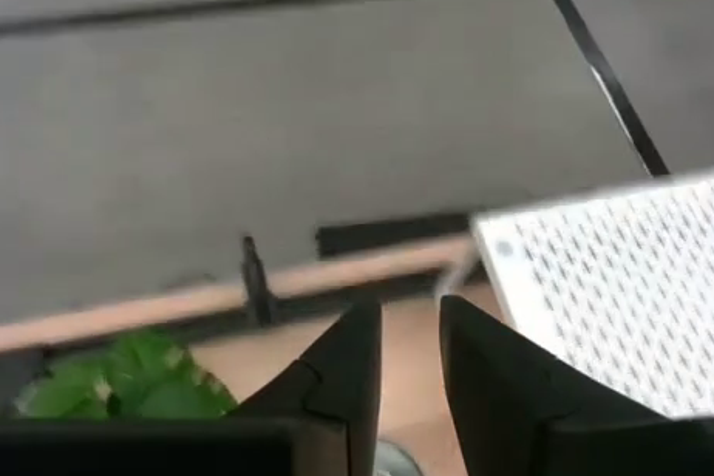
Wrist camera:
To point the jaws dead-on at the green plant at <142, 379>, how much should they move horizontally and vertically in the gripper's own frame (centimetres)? 13.4 cm to the left and 11.2 cm down
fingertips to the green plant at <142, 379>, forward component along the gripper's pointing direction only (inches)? 5.2 in
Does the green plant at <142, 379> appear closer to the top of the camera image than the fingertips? no
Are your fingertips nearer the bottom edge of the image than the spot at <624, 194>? yes
